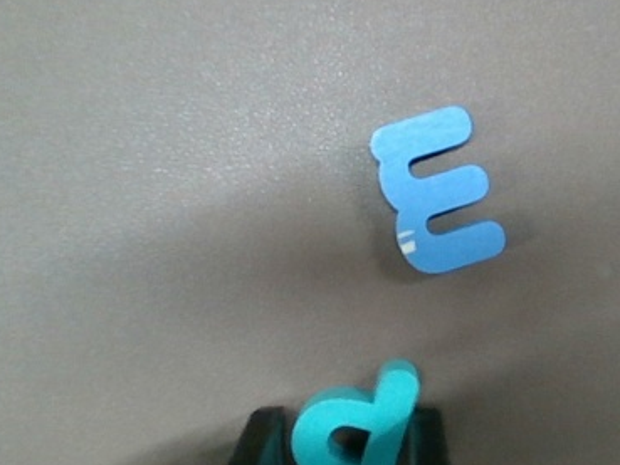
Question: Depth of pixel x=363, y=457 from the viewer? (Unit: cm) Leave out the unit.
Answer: 15.4

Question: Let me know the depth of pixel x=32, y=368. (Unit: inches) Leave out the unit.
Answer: 6.5

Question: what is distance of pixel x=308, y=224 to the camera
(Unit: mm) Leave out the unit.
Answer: 158

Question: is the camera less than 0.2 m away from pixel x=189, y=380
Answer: yes

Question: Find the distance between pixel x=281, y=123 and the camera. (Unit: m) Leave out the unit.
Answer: 0.156

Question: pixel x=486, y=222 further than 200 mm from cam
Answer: no

